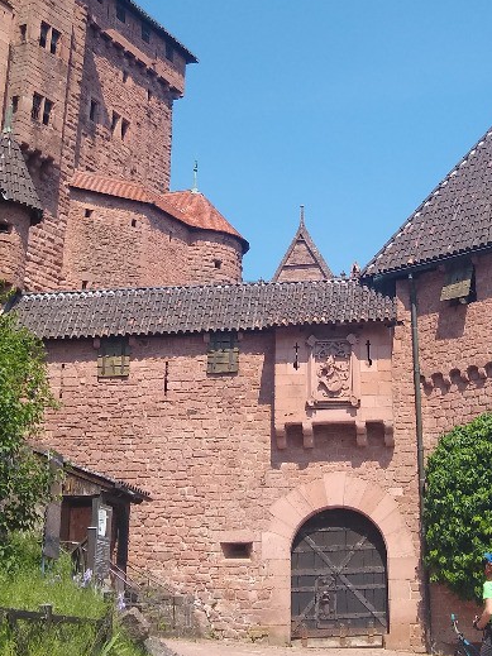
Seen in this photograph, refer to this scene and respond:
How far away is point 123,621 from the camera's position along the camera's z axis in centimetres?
1283

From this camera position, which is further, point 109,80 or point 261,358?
point 109,80

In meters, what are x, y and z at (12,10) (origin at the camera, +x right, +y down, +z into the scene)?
(-7.42, -10.03, 35.10)

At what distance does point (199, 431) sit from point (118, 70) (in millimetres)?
24237

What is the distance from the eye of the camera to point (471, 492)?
66.8 feet

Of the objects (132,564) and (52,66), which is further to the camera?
(52,66)

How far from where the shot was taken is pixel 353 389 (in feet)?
73.1

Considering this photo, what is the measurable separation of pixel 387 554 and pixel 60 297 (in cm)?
931

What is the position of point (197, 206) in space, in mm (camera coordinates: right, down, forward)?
(-1956, -4940, 45472)

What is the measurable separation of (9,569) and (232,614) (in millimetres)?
11104

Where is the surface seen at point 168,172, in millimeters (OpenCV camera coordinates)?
(-3280, -6603, 47394)

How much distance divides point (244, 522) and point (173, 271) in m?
20.2

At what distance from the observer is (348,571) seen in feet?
72.5

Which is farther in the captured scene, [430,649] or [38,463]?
[430,649]

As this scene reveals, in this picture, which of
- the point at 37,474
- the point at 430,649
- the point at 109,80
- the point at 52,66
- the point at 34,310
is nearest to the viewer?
the point at 37,474

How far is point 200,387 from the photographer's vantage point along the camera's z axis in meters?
23.4

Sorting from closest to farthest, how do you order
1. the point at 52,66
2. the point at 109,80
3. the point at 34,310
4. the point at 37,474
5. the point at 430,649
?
the point at 37,474
the point at 430,649
the point at 34,310
the point at 52,66
the point at 109,80

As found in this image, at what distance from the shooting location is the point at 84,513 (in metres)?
18.4

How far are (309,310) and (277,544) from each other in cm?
459

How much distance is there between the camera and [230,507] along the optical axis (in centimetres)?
2265

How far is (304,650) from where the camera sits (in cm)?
2097

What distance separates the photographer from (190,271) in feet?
140

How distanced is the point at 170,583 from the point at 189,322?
514cm
